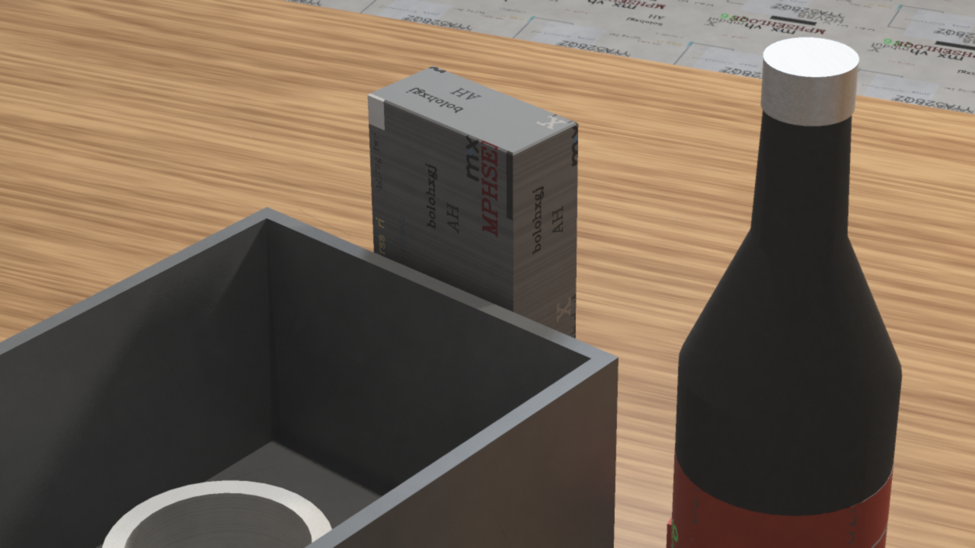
Quick one: depth of the bottle at pixel [791, 343]? A rough figure will do.
Answer: 724 mm
How far off is the point at [467, 379] from whoever took this picture? A rough figure will do.
Answer: 945 mm
Quick one: depth of the point at [689, 396]? A rough figure will do.
Answer: 749 mm
Find the distance between the point at [9, 543] and the camera. A rough figure will do.
Answer: 934 mm
Find the distance between the point at [81, 344] and the camera. A rough figure will do.
Answer: 928 mm
How far is the point at [931, 253] from where the picture was taken? A rough figure will do.
Answer: 1204 mm
What's the z-distance of the point at [580, 259] from the camera? A rough figure will do.
Answer: 1201 mm
